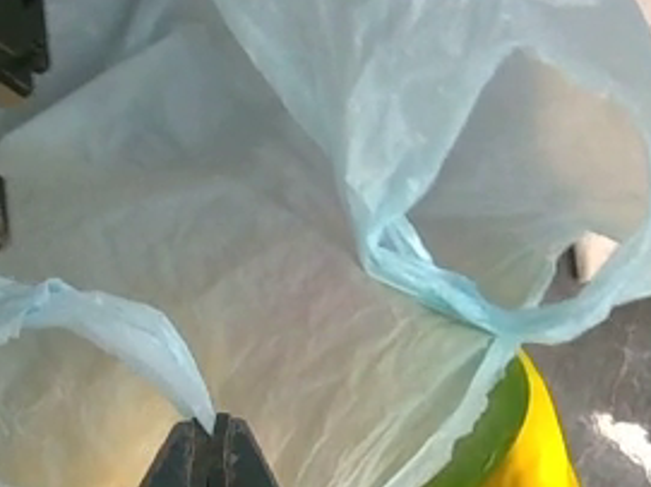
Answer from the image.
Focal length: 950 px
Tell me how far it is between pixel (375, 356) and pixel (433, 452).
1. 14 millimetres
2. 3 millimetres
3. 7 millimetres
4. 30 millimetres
4
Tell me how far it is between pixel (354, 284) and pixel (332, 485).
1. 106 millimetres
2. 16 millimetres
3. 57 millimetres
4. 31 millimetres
3
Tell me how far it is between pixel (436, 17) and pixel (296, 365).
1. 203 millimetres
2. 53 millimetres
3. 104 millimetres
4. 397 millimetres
3
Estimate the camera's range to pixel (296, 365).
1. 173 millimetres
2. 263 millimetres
2
